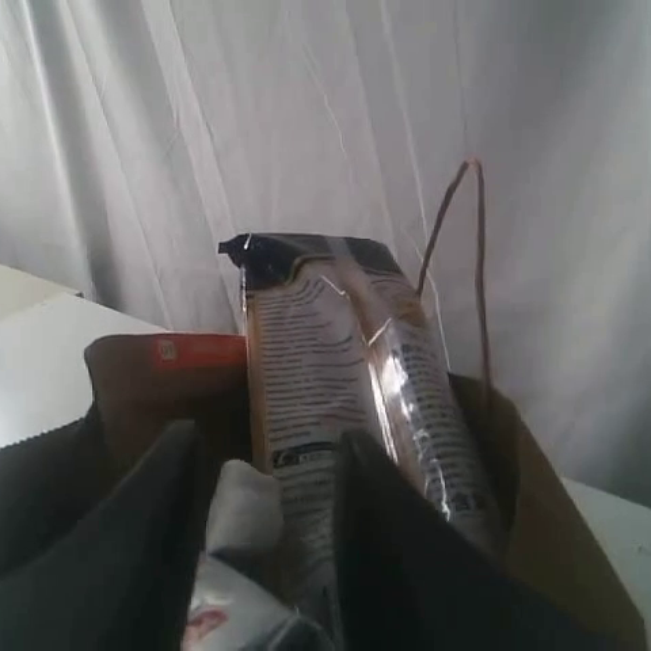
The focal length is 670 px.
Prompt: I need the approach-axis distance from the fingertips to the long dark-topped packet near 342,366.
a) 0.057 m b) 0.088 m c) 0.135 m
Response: c

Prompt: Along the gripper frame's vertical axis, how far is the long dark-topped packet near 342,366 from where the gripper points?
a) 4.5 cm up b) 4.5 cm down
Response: b

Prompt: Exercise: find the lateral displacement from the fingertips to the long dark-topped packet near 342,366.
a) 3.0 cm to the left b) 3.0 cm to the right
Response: b

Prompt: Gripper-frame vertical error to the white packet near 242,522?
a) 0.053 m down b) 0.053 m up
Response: a

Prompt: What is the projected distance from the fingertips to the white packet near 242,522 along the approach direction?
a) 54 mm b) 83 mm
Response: a

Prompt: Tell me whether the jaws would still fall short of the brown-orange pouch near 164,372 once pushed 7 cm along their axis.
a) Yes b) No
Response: a

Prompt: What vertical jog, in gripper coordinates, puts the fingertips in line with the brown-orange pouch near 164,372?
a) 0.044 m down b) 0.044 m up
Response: a

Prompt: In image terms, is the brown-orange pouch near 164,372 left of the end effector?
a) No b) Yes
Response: b

